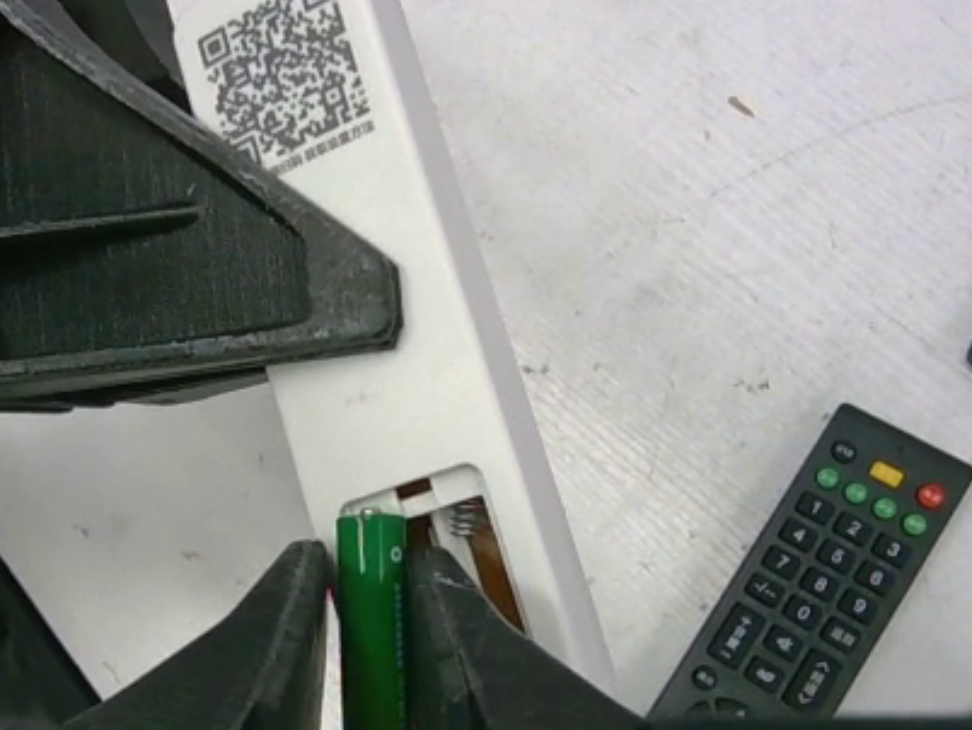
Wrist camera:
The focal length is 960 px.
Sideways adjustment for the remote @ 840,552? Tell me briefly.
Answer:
I'd say 0.149 m to the right.
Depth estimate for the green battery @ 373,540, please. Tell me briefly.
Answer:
Roughly 0.136 m from the viewpoint.
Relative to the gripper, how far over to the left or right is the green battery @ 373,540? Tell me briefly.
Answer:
0.001 m to the right.
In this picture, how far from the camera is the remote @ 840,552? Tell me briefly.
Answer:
About 0.305 m from the camera.
